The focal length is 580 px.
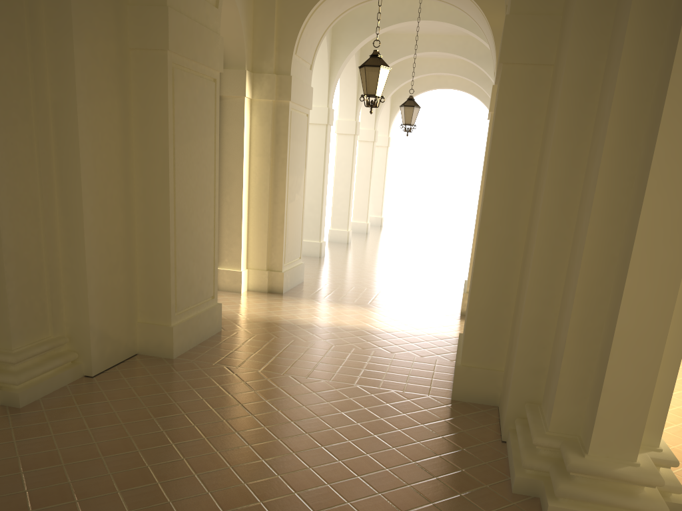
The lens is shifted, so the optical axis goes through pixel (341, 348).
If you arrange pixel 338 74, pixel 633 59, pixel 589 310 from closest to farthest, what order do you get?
1. pixel 633 59
2. pixel 589 310
3. pixel 338 74

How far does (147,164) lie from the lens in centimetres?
683

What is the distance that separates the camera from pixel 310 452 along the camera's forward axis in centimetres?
528

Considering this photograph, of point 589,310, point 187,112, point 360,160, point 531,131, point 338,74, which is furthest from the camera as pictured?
point 360,160

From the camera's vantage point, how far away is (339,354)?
8.09 meters

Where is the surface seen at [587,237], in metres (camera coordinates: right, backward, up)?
(1.85, -4.39, 0.84)

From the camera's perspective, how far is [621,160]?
165 inches

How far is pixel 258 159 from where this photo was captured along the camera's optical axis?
1096cm

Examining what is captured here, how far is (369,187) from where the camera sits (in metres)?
23.4

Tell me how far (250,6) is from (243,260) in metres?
4.40

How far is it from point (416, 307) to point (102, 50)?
6997 millimetres

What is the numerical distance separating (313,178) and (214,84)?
8.58 m

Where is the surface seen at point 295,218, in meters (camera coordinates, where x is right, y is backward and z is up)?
(-0.94, -11.96, 2.67)

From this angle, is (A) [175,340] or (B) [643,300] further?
(A) [175,340]

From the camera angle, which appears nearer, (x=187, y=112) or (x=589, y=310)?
(x=589, y=310)

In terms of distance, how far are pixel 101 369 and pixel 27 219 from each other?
184 centimetres

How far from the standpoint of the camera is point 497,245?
6233 mm

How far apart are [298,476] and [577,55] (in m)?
4.13

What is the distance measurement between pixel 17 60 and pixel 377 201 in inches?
892

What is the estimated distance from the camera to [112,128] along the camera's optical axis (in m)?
6.38

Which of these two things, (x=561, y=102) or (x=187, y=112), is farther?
(x=187, y=112)

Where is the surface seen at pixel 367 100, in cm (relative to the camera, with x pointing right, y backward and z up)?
(40, -879, 373)

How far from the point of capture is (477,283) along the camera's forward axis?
251 inches
